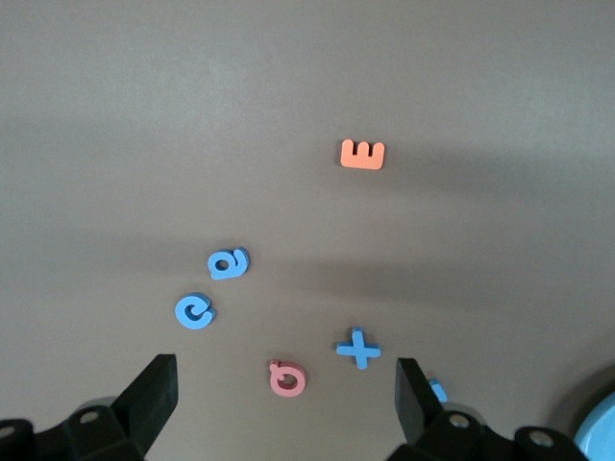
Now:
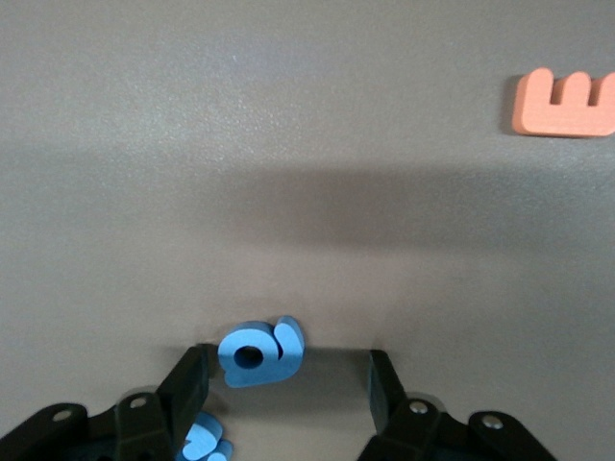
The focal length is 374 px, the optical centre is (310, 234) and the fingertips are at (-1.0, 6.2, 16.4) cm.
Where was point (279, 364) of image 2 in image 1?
[236, 269]
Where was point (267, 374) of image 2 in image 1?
[231, 273]
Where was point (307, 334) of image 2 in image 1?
[250, 256]
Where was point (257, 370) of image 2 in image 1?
[226, 271]
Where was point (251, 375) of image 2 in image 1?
[223, 273]
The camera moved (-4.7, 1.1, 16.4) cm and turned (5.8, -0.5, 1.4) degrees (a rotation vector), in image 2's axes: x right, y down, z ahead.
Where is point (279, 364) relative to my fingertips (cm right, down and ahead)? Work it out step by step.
Match in image 1: (236, 269)
Lens distortion: small
Without the rotation = (236, 269) rotated by (-5.8, 0.5, -1.4) degrees = (240, 309)
Parallax in y = 309 - 364 = -55 px
Pixels from centre = 309 - 234 = 75 px
Depth = (focal length * move down - pixels from centre * move ahead) / parallax = (374 * 1.1 - 75 * 16.4) / (-55) = (411.4 - 1230) / (-55) = -818.6 / (-55) = 14.9 cm
Right of the camera = (x - centre x) * depth / focal length = (279 - 310) * 14.9 / 374 = -1.2 cm
Down from the camera = (y - centre y) * depth / focal length = (364 - 234) * 14.9 / 374 = 5.2 cm
Offset = (right, down, depth) - fingertips = (-1.2, 5.2, 14.9) - (-1.0, 6.2, 16.4) = (-0.2, -1.0, -1.5) cm
Would closing now pinch that exact spot? maybe
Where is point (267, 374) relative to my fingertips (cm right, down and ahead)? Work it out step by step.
Match in image 1: (231, 273)
Lens distortion: small
Without the rotation = (231, 273) rotated by (-5.8, 0.5, -1.4) degrees = (235, 314)
Parallax in y = 314 - 374 = -60 px
Pixels from centre = 314 - 234 = 80 px
Depth = (focal length * move down - pixels from centre * move ahead) / parallax = (374 * 1.1 - 80 * 16.4) / (-60) = (411.4 - 1312) / (-60) = -900.6 / (-60) = 15.0 cm
Right of the camera = (x - centre x) * depth / focal length = (267 - 310) * 15.0 / 374 = -1.7 cm
Down from the camera = (y - centre y) * depth / focal length = (374 - 234) * 15.0 / 374 = 5.6 cm
Offset = (right, down, depth) - fingertips = (-1.7, 5.6, 15.0) - (-1.0, 6.2, 16.4) = (-0.7, -0.6, -1.4) cm
Would closing now pinch that exact spot? yes
